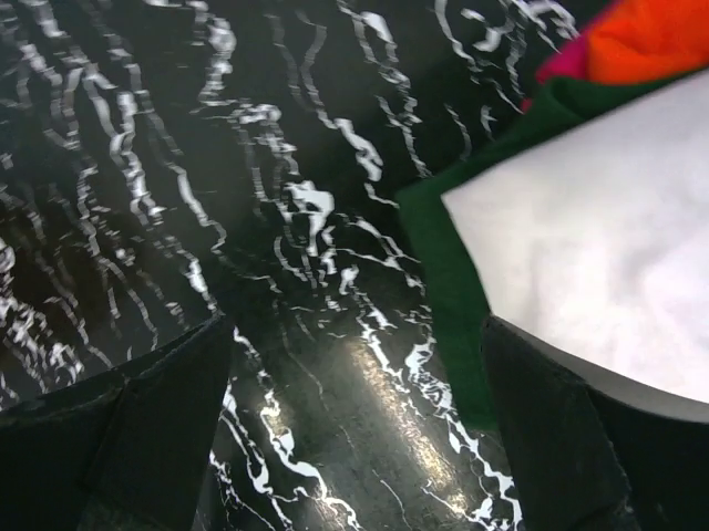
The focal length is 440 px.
**Question:** I want to know the distance between the gripper fingertips and the white t-shirt at (598, 254). In meters, please. Just the number.
**Answer:** 0.138

